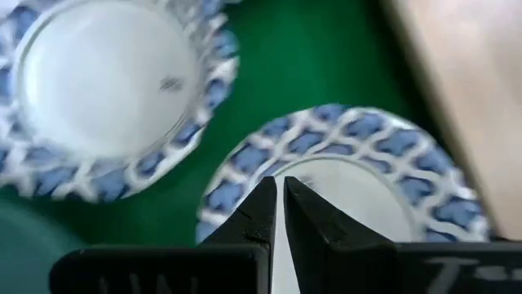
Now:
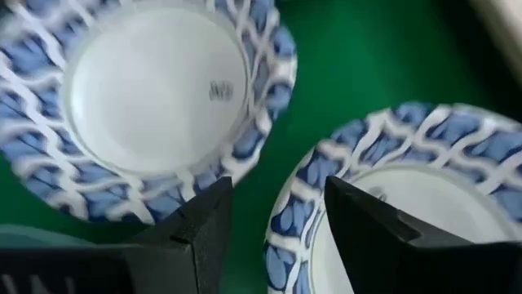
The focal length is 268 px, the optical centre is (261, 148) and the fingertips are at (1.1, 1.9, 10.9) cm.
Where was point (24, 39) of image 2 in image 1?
out of view
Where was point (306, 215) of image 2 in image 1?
[234, 196]
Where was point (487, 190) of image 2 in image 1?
[392, 179]
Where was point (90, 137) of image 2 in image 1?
[41, 121]
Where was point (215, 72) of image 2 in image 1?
[165, 67]
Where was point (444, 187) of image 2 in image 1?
[360, 176]
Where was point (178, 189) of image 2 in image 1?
[122, 172]
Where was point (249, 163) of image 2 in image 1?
[186, 149]
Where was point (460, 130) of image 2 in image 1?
[370, 128]
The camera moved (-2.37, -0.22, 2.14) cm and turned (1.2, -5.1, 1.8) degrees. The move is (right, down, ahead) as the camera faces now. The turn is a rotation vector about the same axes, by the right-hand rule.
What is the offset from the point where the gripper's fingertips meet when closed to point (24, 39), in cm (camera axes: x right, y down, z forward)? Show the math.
Match in image 1: out of view, so can't triangulate
Depth by eye ~ 16.9 cm
Right of the camera ~ -15.1 cm
Down from the camera ~ -6.9 cm
From the fingertips = (right, down, depth) - fingertips = (-15.1, -6.9, 16.9) - (1.1, 1.9, 10.9) = (-16.2, -8.8, 6.0) cm
Between the fingers? no
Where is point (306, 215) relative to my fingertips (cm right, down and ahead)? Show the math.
Match in image 1: (234, 196)
Lens distortion: small
Without the rotation = (234, 196) rotated by (-1.2, 5.1, -1.8) degrees = (259, 202)
Parallax in x = 259 - 306 = -47 px
Pixels from centre = 259 - 261 = -2 px
Depth = (focal length * move right - pixels from centre * move ahead) / parallax = (268 * (-2.37) - (-2) * 2.14) / (-47) = (-635.16 - (-4.28)) / (-47) = -630.88 / (-47) = 13.4 cm
Right of the camera = (x - centre x) * depth / focal length = (306 - 261) * 13.4 / 268 = 2.2 cm
Down from the camera = (y - centre y) * depth / focal length = (215 - 148) * 13.4 / 268 = 3.4 cm
From the fingertips = (right, down, depth) - fingertips = (2.2, 3.4, 13.4) - (1.1, 1.9, 10.9) = (1.1, 1.5, 2.5) cm
Between the fingers? no
